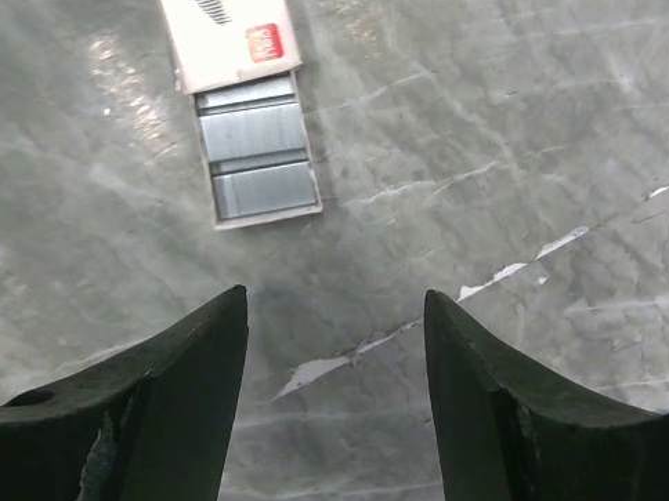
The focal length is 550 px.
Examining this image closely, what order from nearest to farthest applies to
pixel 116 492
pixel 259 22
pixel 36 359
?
pixel 116 492, pixel 259 22, pixel 36 359

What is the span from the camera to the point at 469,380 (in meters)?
0.088

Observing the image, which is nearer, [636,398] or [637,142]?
[637,142]

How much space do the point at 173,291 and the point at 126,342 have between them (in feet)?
0.072

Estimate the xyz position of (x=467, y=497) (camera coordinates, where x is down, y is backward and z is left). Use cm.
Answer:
(4.1, -9.0, -2.2)

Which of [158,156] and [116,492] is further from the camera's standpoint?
[158,156]

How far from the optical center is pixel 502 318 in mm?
172

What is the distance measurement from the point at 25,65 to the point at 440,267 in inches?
5.16

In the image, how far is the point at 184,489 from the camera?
0.099m

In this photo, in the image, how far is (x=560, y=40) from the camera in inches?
6.04

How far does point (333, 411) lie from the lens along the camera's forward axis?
0.580ft

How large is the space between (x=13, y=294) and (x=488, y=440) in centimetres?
14.7

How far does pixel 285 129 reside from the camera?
15.6cm

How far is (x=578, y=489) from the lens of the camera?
0.169ft

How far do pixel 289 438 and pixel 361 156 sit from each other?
3.68 inches

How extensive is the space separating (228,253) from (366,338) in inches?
1.98

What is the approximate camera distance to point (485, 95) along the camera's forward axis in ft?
0.512

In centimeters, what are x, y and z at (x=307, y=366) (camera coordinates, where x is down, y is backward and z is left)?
(3.7, -17.3, 0.8)

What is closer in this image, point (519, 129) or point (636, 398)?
point (519, 129)

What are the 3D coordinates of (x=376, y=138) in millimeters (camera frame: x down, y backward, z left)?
(-33, -158, -12)

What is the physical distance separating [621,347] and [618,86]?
0.084m

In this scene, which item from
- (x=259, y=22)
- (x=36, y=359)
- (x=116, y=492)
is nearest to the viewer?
(x=116, y=492)

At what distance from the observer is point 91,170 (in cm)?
15.6
